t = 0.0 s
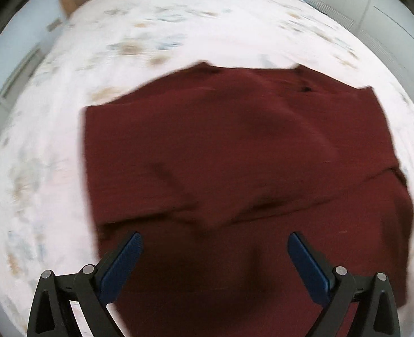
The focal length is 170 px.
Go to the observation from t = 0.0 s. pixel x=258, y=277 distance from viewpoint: 138 mm
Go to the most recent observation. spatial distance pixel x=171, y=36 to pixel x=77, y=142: 304 mm
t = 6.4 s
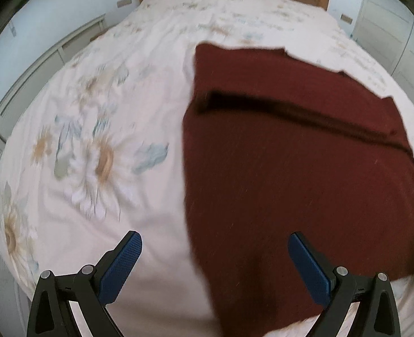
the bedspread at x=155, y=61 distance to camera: 328 mm
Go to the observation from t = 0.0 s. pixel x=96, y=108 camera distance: 195 mm
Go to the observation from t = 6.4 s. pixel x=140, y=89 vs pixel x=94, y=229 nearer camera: pixel x=94, y=229
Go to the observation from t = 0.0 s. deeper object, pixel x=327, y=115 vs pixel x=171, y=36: pixel x=171, y=36
